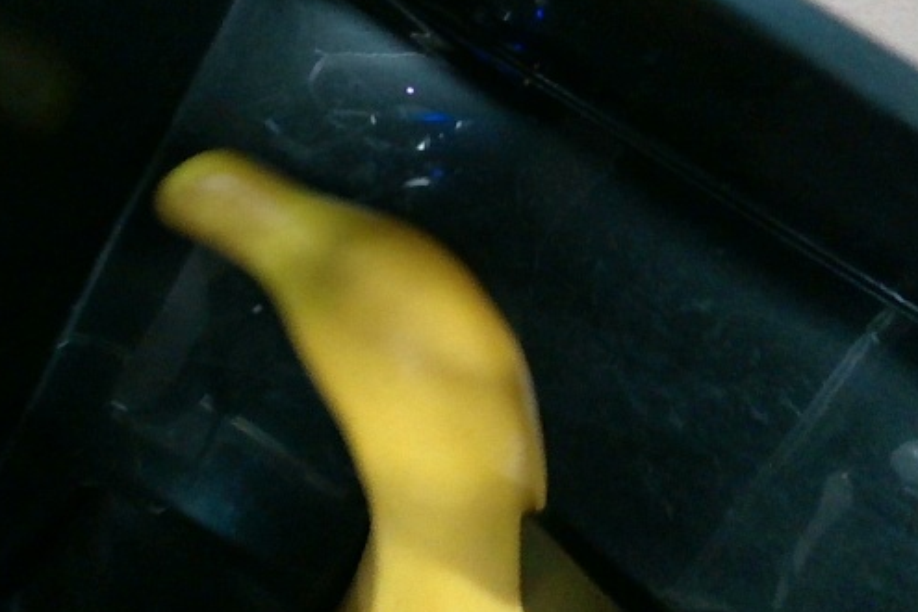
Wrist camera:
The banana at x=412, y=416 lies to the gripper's right.
